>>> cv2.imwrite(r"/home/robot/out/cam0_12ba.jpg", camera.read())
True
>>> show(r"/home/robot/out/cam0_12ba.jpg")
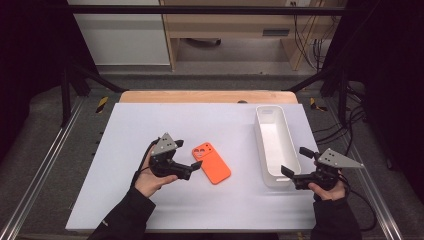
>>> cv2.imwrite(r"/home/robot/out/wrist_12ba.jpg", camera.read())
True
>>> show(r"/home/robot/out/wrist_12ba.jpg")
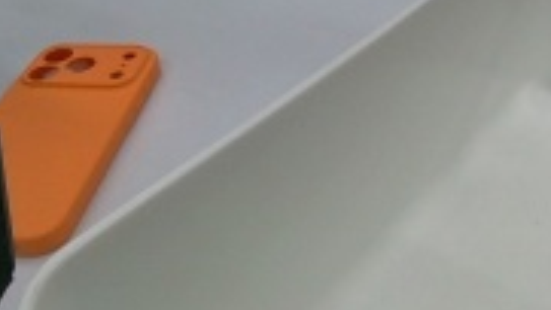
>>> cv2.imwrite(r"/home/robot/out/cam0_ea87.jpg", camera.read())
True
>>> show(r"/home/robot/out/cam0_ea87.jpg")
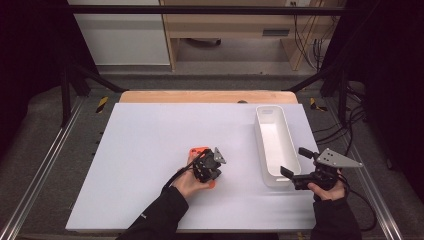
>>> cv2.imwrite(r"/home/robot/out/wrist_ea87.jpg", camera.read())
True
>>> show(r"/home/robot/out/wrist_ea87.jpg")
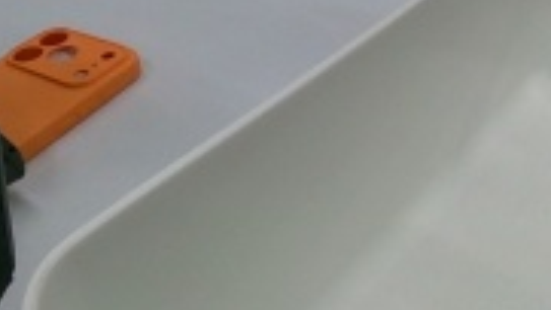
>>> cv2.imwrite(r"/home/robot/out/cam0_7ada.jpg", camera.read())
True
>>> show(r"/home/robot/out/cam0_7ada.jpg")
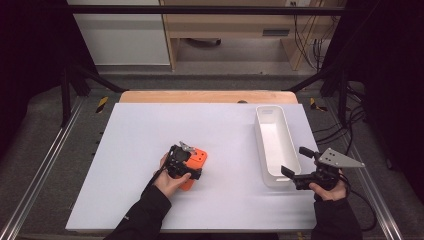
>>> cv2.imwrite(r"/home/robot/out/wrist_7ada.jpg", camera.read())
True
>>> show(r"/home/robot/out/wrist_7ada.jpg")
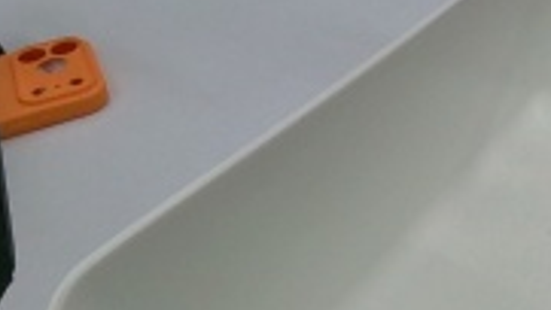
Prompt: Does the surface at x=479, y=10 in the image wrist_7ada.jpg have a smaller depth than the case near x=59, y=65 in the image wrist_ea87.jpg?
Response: Yes

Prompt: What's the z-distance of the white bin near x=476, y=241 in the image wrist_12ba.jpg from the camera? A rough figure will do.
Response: About 26 centimetres

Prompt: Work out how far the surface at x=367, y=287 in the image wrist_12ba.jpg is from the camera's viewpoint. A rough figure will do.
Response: About 24 centimetres

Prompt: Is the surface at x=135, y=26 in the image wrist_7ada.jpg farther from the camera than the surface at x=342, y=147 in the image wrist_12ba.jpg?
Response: Yes

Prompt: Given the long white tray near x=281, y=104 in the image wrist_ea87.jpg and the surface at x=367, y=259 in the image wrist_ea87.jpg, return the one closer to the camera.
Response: The long white tray near x=281, y=104 in the image wrist_ea87.jpg

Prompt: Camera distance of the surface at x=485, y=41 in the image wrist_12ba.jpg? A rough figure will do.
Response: About 27 centimetres

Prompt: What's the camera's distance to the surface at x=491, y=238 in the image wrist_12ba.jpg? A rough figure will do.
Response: About 26 centimetres

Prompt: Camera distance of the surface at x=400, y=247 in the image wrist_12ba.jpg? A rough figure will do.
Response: About 26 centimetres

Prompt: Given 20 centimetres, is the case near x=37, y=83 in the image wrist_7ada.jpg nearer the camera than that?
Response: No

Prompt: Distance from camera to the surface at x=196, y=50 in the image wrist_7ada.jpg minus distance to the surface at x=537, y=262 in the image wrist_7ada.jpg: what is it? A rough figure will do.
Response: About 15 centimetres

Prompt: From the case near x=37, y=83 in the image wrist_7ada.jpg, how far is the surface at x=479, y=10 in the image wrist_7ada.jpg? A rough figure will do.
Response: About 24 centimetres

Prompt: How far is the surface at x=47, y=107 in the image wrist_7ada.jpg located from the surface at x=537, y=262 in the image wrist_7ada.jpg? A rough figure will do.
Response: About 25 centimetres

